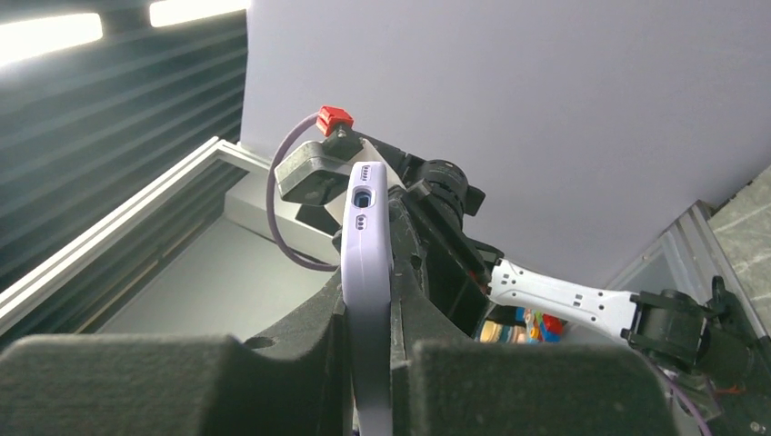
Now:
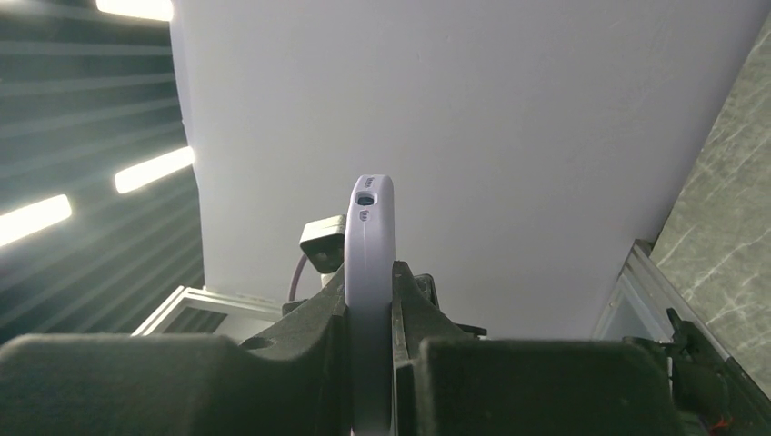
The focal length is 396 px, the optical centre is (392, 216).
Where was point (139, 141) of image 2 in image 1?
out of view
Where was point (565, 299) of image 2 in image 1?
[599, 241]
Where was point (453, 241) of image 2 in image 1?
[506, 155]
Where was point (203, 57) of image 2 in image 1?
out of view
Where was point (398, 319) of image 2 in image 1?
on the gripper
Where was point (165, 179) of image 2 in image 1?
[201, 22]
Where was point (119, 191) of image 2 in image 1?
[153, 23]
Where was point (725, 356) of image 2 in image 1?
[761, 334]
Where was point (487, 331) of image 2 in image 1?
[504, 255]
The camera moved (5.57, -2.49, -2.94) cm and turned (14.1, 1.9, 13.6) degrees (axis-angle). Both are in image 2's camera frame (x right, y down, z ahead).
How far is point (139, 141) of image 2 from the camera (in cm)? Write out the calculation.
In image 1: out of view, so can't triangulate
Estimated depth ≈ 231.2 cm
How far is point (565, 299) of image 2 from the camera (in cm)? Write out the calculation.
In image 1: (599, 241)
Lens distortion: small
Corrected for the turn = (599, 241) rotated by (-14.1, -1.9, -13.6) degrees = (600, 290)
Disparity in x = 600 - 565 = 35 px
Pixels from centre = 600 - 392 = 208 px
Depth = (focal length × move right - pixels from centre × move ahead) / disparity = (396 × 5.57 - 208 × (-2.94)) / 35 = (2205.72 - (-611.52)) / 35 = 2817.24 / 35 = 80.5 cm
